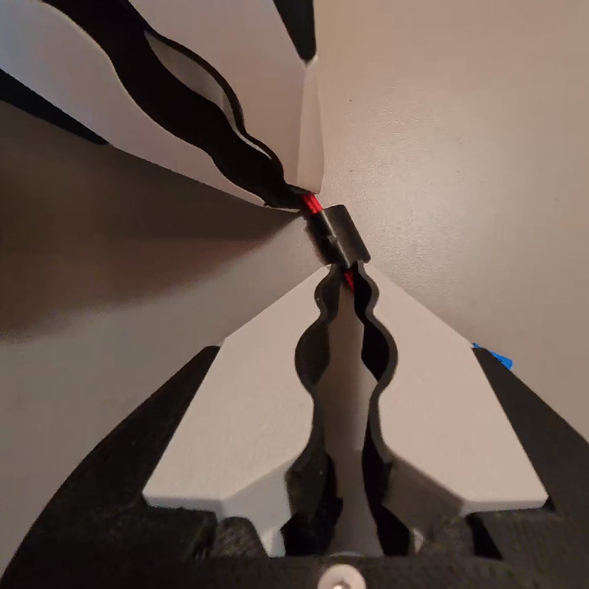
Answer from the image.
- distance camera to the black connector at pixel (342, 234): 15.5 centimetres.
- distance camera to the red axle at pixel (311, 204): 15.6 centimetres.
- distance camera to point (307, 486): 7.2 centimetres.
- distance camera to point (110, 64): 9.5 centimetres.
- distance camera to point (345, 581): 5.0 centimetres.
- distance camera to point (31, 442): 14.4 centimetres.
